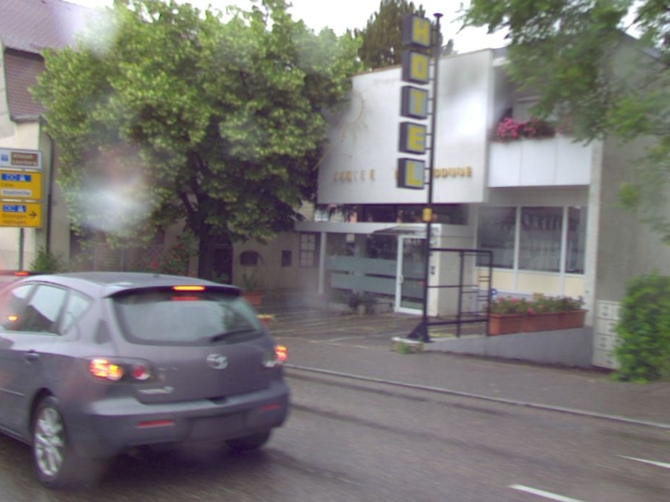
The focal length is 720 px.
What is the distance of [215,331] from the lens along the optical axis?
17.4 ft

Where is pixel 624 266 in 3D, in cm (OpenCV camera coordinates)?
(700, 36, 1703)

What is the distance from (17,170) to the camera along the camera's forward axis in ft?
92.6

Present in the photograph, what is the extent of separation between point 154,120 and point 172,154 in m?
1.01

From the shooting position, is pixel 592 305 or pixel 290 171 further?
pixel 290 171

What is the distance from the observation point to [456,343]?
13.1 meters

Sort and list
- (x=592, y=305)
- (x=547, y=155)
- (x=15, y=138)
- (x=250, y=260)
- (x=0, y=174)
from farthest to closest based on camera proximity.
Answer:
1. (x=250, y=260)
2. (x=15, y=138)
3. (x=0, y=174)
4. (x=547, y=155)
5. (x=592, y=305)

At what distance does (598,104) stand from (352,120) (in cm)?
1014

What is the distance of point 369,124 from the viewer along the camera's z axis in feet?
73.0

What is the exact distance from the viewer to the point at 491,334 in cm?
1586

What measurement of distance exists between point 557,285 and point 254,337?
14931mm

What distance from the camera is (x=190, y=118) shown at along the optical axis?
2022 centimetres

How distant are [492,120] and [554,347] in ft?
21.4

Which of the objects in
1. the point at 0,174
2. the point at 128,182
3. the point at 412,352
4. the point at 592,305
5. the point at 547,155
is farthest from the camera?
the point at 0,174

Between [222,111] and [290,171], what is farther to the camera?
[290,171]

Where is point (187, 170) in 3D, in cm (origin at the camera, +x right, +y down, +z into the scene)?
(-418, -225, 2112)

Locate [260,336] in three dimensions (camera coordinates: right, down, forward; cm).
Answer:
(-55, 62, 548)

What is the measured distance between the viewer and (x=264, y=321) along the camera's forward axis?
5596 millimetres

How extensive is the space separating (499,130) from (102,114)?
1087 cm

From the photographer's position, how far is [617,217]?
55.0ft

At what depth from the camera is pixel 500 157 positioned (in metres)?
18.6

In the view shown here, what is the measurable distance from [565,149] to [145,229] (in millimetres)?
11590

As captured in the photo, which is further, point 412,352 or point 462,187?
point 462,187
